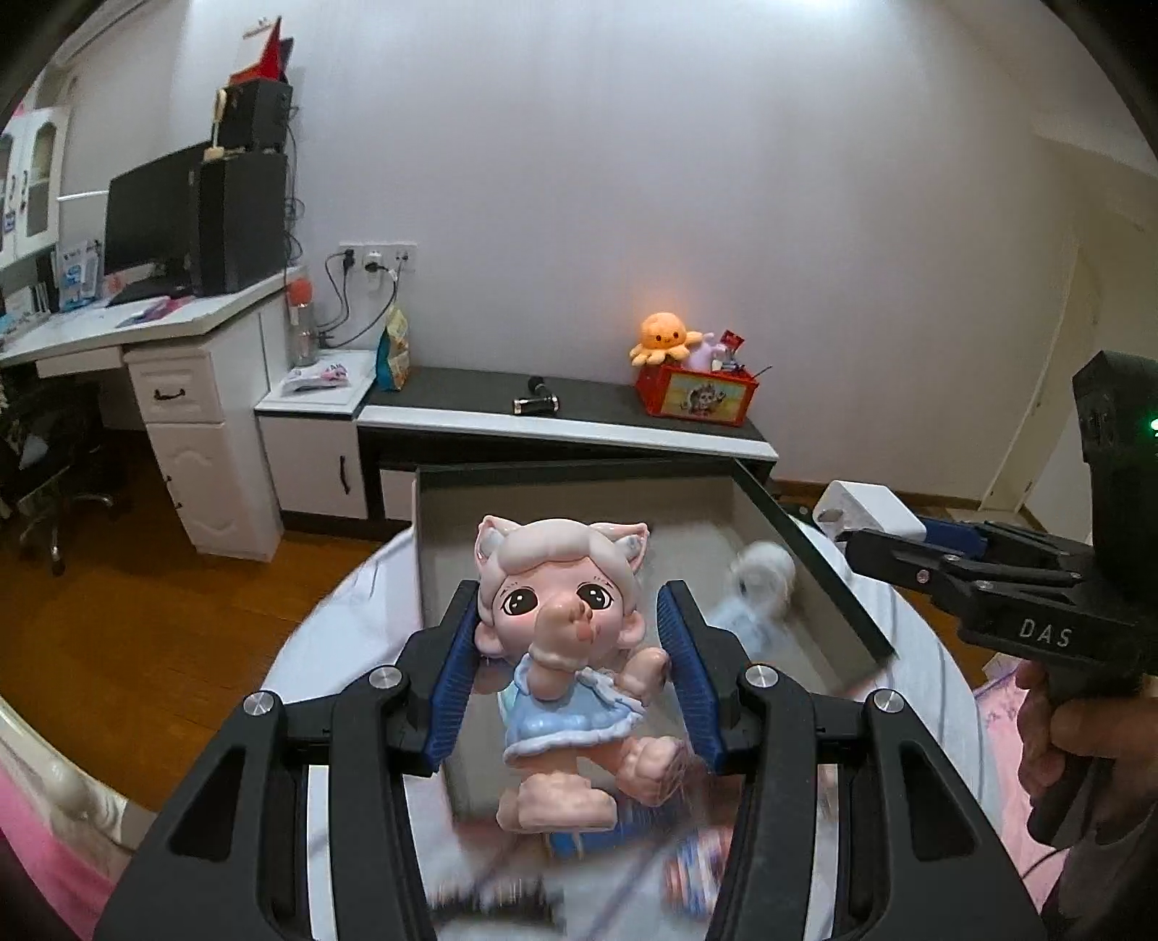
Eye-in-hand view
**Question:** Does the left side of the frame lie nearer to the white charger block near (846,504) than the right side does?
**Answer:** no

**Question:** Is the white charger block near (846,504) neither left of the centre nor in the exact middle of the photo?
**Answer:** yes

